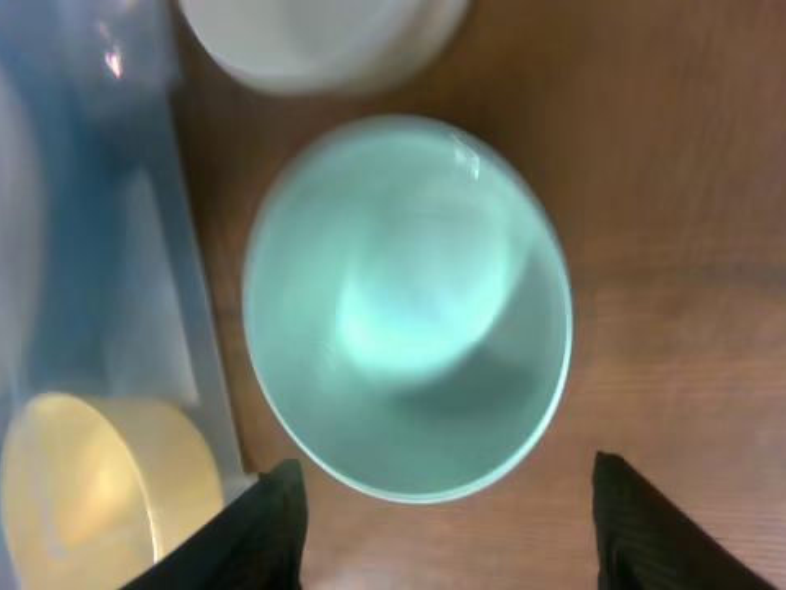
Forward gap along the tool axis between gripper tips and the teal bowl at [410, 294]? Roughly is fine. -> 13 centimetres
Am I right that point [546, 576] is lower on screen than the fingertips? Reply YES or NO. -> YES
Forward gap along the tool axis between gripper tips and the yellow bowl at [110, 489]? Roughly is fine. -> 12 centimetres
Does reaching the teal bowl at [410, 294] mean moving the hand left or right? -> Left
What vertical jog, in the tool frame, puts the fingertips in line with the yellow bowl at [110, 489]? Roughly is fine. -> 12 centimetres down
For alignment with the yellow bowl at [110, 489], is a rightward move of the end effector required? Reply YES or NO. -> NO
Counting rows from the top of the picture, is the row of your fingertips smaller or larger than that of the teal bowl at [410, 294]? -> Larger
